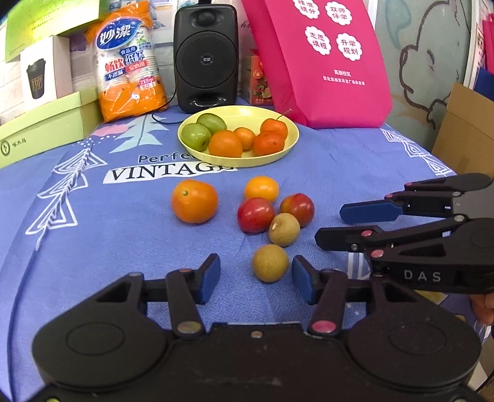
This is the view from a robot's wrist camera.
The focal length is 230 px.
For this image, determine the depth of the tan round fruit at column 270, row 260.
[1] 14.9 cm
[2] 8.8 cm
[1]
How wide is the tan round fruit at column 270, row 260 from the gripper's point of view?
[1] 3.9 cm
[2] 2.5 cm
[2]
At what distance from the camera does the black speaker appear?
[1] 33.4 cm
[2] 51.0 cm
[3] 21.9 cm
[1]
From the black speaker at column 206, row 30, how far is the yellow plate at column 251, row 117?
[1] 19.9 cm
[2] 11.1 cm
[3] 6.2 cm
[1]
